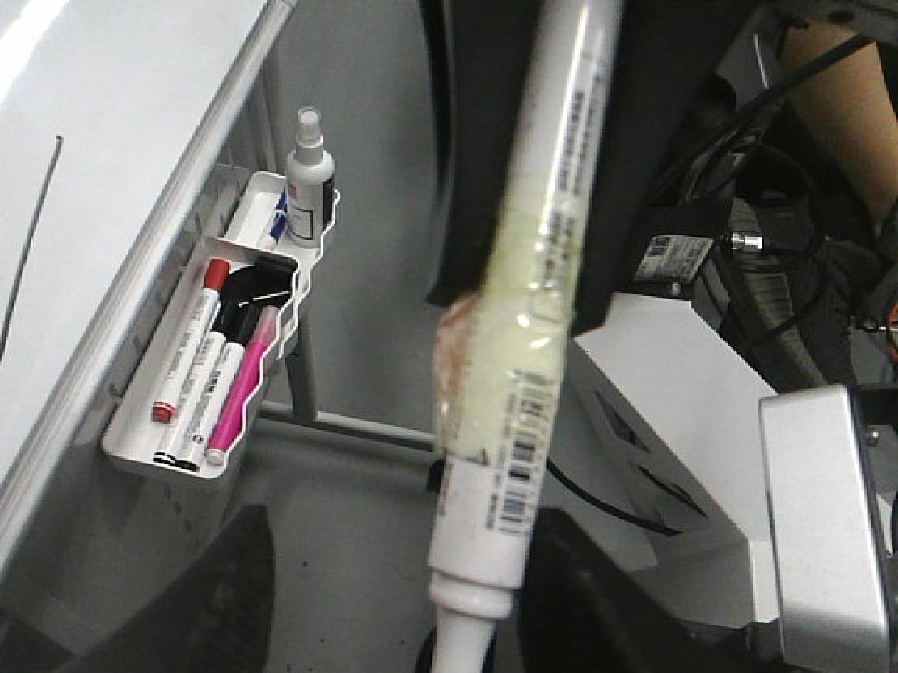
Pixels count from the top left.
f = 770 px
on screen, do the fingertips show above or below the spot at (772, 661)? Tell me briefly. In the picture, the fingertips are above the spot at (772, 661).
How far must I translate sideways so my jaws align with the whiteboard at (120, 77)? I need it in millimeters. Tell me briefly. Close to 152 millimeters to the left.
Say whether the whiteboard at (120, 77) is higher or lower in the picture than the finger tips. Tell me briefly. In the picture, the whiteboard at (120, 77) appears higher than the finger tips.
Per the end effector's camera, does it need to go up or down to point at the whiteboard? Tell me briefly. Looks like up.
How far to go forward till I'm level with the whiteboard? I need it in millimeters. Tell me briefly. About 368 millimeters, forward only.
